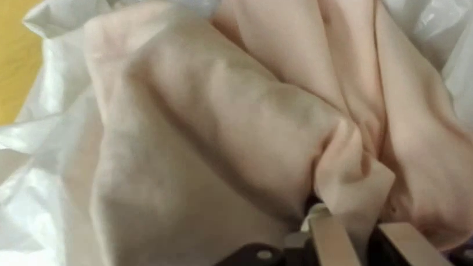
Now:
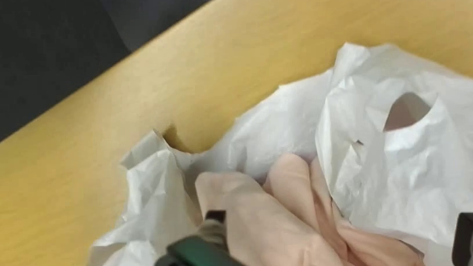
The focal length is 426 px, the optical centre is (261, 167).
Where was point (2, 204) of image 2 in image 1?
out of view
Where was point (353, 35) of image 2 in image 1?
out of view
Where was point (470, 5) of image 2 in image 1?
out of view
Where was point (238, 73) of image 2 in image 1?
out of view
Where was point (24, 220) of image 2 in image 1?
out of view
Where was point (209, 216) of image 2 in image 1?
on the gripper
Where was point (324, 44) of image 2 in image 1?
out of view
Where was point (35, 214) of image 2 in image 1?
out of view
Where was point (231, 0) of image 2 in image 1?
out of view
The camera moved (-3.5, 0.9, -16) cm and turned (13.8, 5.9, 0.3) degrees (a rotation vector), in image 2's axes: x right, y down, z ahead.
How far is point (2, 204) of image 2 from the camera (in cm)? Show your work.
In image 1: out of view, so can't triangulate
Depth by eye ≈ 49.6 cm
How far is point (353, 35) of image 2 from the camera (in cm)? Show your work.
In image 1: out of view, so can't triangulate
Depth by eye ≈ 35.1 cm
